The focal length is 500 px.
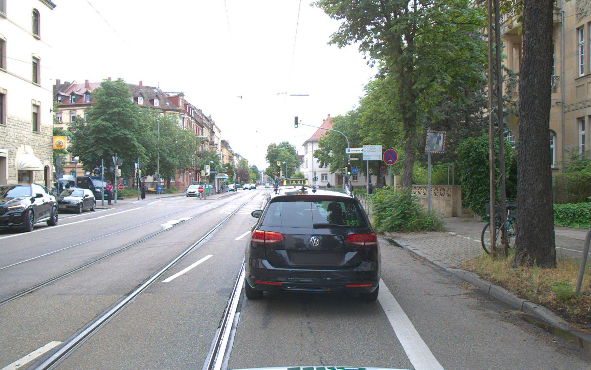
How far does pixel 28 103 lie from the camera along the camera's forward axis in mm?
36427

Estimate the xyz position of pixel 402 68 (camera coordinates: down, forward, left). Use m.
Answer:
(-3.72, 17.12, -3.51)

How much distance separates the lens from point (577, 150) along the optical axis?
23352 mm

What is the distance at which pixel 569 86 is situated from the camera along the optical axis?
23986 millimetres

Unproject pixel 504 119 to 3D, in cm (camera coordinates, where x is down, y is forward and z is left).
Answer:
(-113, 940, -385)

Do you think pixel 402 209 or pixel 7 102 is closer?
pixel 402 209

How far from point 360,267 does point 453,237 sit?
32.2 ft

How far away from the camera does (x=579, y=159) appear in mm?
21921

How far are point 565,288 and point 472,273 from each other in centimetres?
201

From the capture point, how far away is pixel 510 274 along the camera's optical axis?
7.89 meters

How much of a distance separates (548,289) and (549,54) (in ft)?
12.3

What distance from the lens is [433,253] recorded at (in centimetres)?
1179

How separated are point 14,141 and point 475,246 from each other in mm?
32778

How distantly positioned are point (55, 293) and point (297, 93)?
3576cm

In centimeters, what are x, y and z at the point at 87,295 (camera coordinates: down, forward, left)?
(152, 698, 300)

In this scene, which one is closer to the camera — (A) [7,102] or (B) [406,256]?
(B) [406,256]

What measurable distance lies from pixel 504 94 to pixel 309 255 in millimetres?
5751

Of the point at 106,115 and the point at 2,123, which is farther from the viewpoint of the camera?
the point at 106,115

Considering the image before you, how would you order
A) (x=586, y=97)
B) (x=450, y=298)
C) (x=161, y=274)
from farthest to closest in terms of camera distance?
(x=586, y=97), (x=161, y=274), (x=450, y=298)

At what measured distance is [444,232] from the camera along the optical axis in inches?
633

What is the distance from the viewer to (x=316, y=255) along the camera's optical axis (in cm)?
576

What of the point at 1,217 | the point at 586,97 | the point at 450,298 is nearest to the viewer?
the point at 450,298

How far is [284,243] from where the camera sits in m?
5.84
